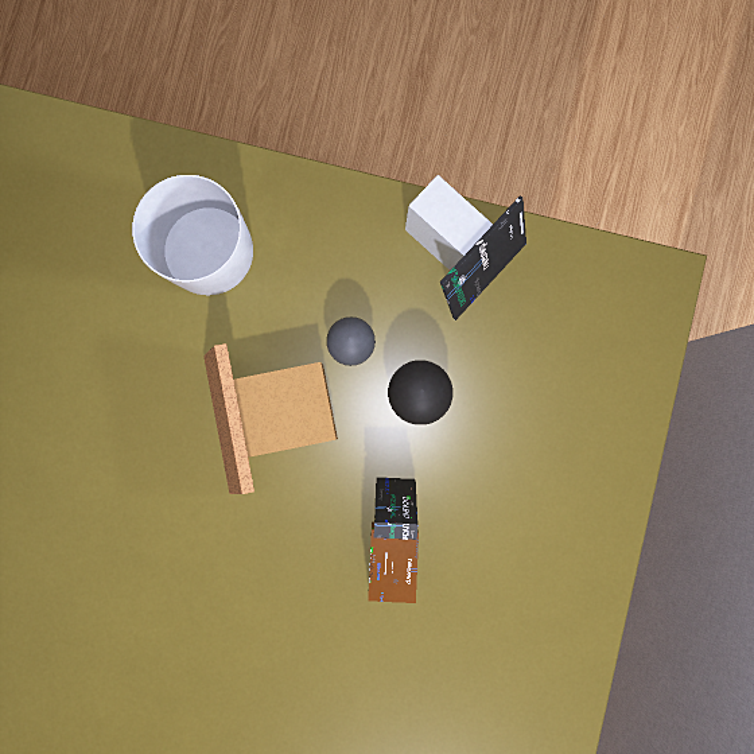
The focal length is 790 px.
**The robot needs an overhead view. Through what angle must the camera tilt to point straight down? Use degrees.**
4 deg

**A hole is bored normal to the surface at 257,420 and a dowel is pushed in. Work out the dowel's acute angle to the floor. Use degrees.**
90 deg

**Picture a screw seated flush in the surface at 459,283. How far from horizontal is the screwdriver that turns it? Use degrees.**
17 deg

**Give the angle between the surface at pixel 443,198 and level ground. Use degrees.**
0 deg

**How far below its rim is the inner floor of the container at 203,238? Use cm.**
10.8 cm

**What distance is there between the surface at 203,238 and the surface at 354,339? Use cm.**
22.9 cm

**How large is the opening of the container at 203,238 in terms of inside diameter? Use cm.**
11.2 cm

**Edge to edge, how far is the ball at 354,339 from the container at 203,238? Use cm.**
12.2 cm

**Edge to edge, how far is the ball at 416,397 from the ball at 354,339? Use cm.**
3.4 cm

